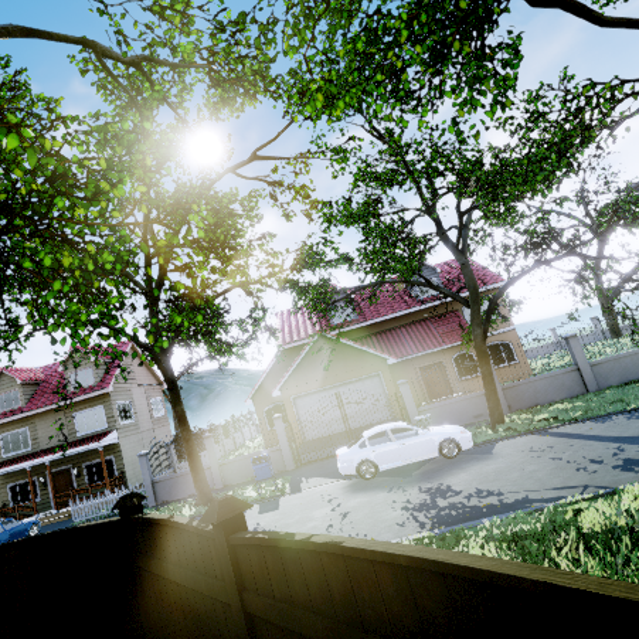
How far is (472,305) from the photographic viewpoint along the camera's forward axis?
18.6 meters

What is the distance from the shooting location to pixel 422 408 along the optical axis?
68.1 feet

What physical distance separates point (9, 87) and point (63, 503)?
2545 cm

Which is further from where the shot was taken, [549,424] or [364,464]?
[549,424]

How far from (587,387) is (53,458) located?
26.4 meters

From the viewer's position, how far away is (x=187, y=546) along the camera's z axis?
12.8ft

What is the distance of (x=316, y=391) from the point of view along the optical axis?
998 inches

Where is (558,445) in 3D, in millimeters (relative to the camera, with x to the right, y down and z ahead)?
(6622, 3529, 13645)

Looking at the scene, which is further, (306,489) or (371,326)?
(371,326)

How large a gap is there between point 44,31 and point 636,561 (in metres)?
13.4

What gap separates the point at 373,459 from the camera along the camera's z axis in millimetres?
15396

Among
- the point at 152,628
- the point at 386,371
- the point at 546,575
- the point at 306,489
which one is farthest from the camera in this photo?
the point at 386,371

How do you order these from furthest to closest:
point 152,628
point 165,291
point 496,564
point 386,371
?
point 386,371 > point 165,291 > point 152,628 > point 496,564

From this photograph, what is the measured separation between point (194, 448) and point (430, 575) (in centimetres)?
1746

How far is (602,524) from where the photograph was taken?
747 centimetres

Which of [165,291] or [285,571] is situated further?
[165,291]

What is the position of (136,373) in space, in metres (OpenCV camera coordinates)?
(-12.78, 3.73, 30.33)

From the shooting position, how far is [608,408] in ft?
54.2

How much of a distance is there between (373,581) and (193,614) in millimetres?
2556

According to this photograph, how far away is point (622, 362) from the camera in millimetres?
20689

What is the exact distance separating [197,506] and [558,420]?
1373 centimetres

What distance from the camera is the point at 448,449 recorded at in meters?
15.4

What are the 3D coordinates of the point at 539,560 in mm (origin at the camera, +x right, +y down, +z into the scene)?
(3107, 3461, 6987)
